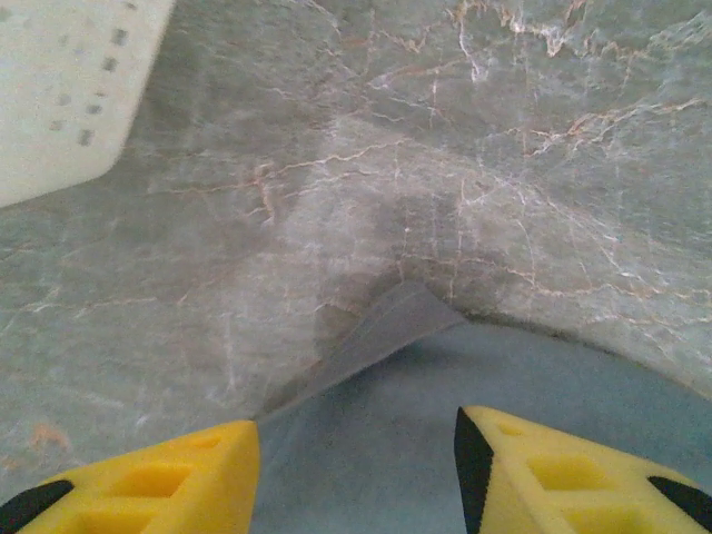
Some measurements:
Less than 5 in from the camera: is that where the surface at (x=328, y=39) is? No.
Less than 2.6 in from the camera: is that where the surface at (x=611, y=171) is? No.
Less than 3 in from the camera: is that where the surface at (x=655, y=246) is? No.
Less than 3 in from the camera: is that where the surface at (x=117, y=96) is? No.
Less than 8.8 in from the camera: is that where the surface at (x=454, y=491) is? Yes.
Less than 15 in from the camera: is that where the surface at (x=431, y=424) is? Yes.
